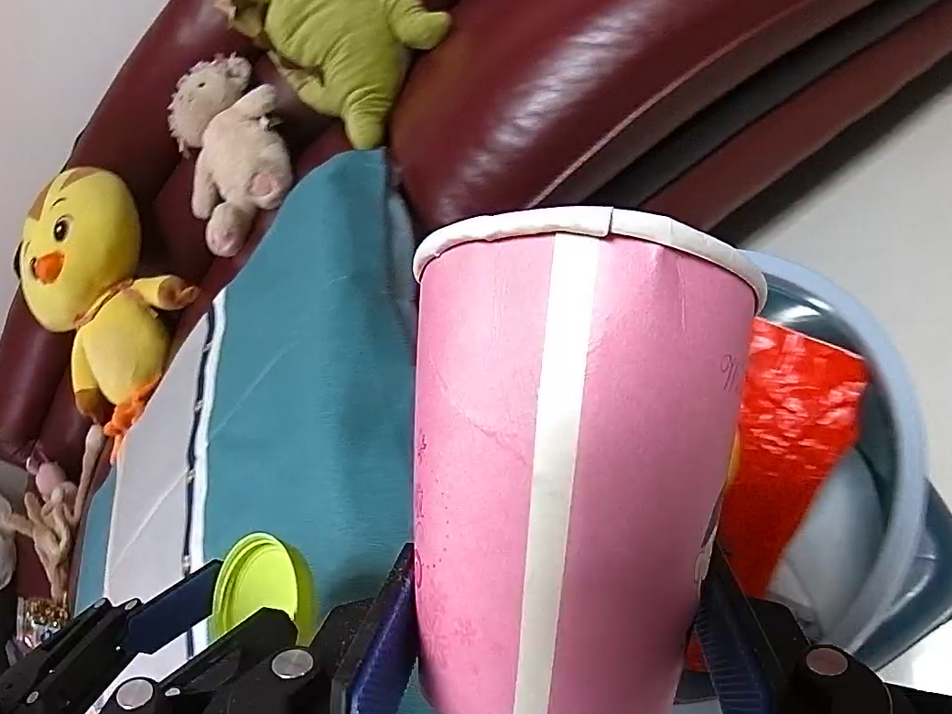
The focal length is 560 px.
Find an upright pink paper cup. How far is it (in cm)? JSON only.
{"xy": [570, 484], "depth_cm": 8.0}
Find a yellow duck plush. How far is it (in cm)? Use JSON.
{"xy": [99, 292], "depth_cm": 77.6}
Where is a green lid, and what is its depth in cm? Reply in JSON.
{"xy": [264, 580], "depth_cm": 18.2}
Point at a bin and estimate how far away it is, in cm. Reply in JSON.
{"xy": [900, 466], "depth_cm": 18.8}
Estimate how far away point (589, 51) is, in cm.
47.6
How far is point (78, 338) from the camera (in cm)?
80.0
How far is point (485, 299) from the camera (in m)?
0.08
